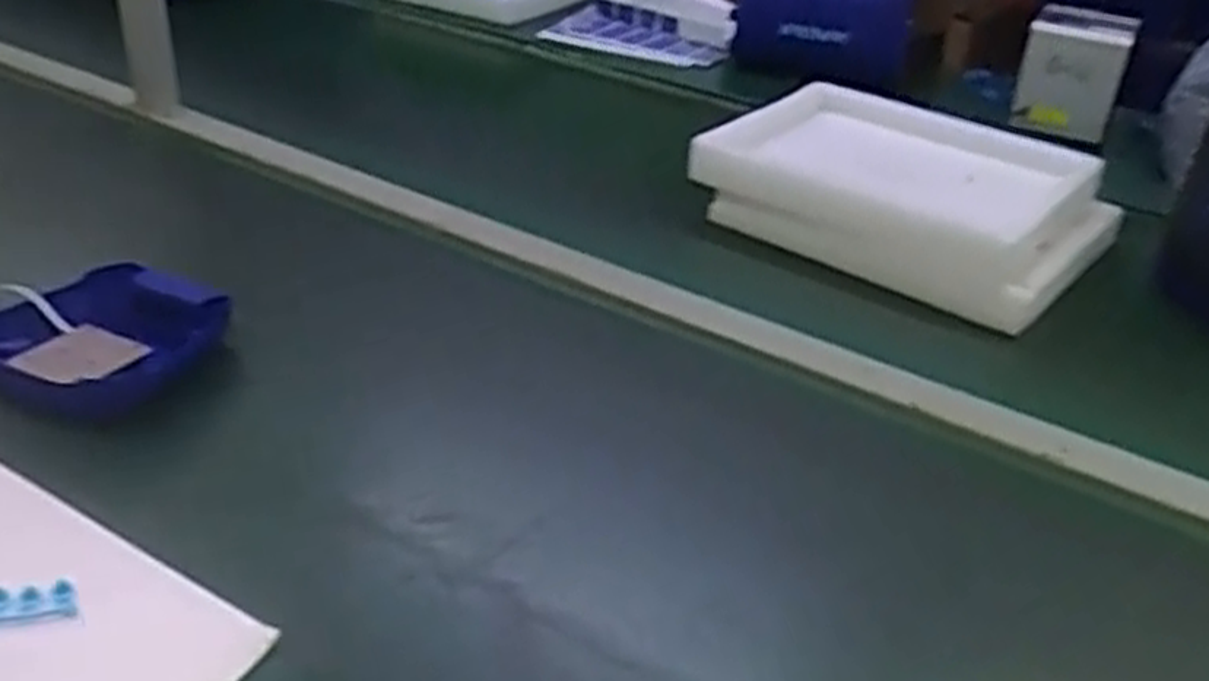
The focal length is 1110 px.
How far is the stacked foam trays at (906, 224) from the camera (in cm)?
121.1
